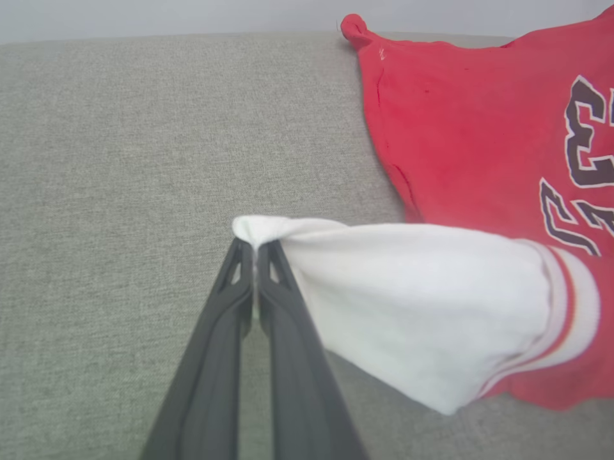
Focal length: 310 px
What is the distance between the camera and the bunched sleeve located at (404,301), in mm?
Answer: 103 millimeters.
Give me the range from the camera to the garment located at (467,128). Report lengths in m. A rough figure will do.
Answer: Around 0.23 meters.
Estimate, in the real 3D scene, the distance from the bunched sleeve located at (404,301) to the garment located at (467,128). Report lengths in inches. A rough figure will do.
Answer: I get 7 inches.
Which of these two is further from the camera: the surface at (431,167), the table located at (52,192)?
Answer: The surface at (431,167), by depth.
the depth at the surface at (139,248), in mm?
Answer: Roughly 152 millimeters from the viewpoint.
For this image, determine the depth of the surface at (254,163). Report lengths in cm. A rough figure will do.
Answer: That's 20 centimeters.
